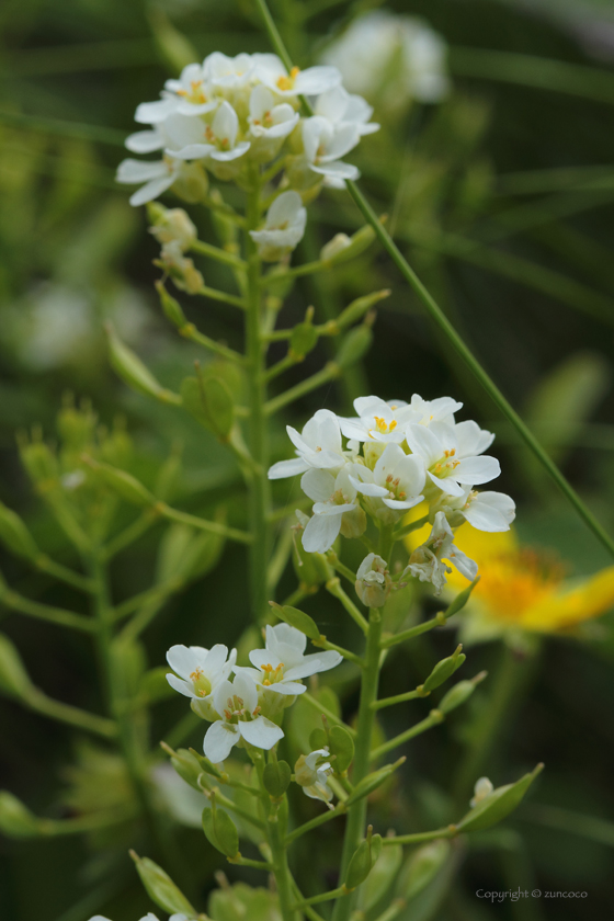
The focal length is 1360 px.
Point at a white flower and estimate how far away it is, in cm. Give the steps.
Pixel: (391, 59)
Endpoints: (330, 45), (445, 74)
Apparent span = sqrt((445 - 330)^2 + (74 - 45)^2) = 119 px
Physical span: about 2.0 cm
Depth = focal length * physical span / apparent span = 1360 * 2.0 / 119 = 22.9 cm
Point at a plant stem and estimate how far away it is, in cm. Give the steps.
Pixel: (256, 409)
Endpoints: (252, 172), (259, 620)
Apparent span = sqrt((259 - 252)^2 + (620 - 172)^2) = 448 px
Physical span: about 4.3 cm
Depth = focal length * physical span / apparent span = 1360 * 4.3 / 448 = 13.1 cm
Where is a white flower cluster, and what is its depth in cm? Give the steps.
Pixel: (249, 133)
Endpoints: (126, 139), (376, 128)
Apparent span = sqrt((376 - 126)^2 + (139 - 128)^2) = 250 px
Physical span: about 2.2 cm
Depth = focal length * physical span / apparent span = 1360 * 2.2 / 250 = 12.0 cm
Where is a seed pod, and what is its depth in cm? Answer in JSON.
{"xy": [498, 804], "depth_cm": 10.9}
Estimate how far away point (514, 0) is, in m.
0.260
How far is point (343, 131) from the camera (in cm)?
12.2
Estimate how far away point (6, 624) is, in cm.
19.6
